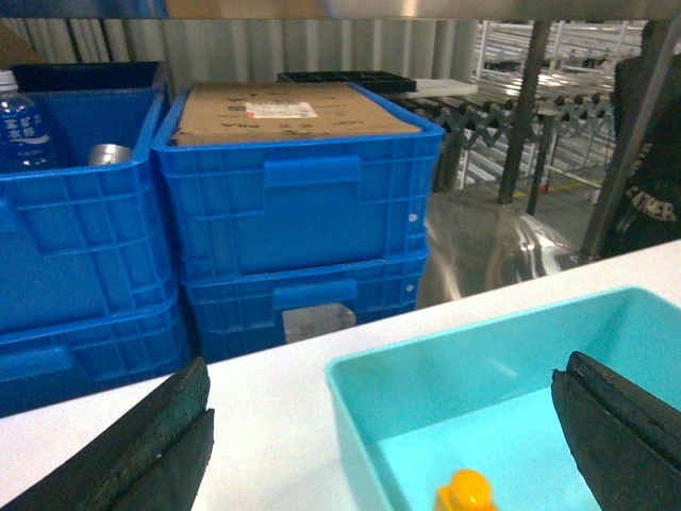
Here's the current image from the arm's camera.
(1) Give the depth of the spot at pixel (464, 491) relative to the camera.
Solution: 0.275 m.
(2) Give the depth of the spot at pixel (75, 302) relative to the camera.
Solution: 0.427 m.
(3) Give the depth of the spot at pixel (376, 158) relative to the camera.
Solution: 0.481 m.
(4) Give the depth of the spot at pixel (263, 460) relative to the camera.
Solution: 0.362 m.
